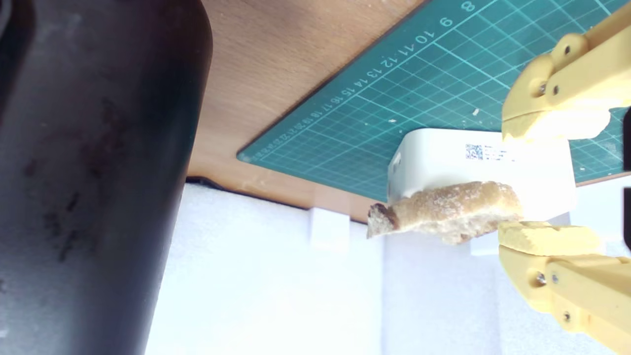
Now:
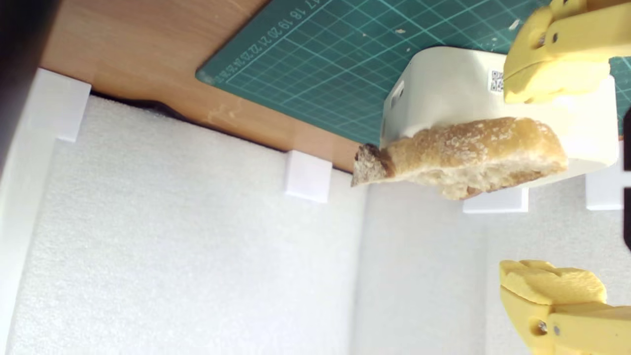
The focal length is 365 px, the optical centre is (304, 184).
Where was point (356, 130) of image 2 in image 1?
[368, 188]
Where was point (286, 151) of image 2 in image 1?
[308, 208]
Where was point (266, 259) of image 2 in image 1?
[297, 307]
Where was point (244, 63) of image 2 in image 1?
[275, 146]
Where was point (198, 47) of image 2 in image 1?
[240, 137]
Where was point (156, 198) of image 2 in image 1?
[201, 258]
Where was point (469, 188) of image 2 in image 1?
[462, 235]
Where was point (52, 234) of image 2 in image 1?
hidden
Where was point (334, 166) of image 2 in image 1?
[351, 219]
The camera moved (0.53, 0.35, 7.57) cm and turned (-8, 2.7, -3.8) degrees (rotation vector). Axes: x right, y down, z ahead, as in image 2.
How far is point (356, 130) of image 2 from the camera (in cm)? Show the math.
Same point in image 1: (368, 188)
Lens distortion: small
Without the rotation = (368, 188) rotated by (8, -2.7, 3.8) degrees = (352, 141)
Disparity in y = 141 − 130 = 11 px
Pixels from centre = 141 − 184 = -43 px
Depth = (focal length × move down − pixels from centre × move ahead) / disparity = (365 × 0.35 − (-43) × 7.57) / 11 = (127.75 − (-325.51)) / 11 = 453.26 / 11 = 41.2 cm
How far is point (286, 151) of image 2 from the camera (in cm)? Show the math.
Same point in image 1: (308, 208)
Lens distortion: small
Without the rotation = (308, 208) rotated by (8, -2.7, 3.8) degrees = (291, 157)
Disparity in y = 157 − 151 = 6 px, too small to triangulate
Estimated depth ≈ 54.9 cm
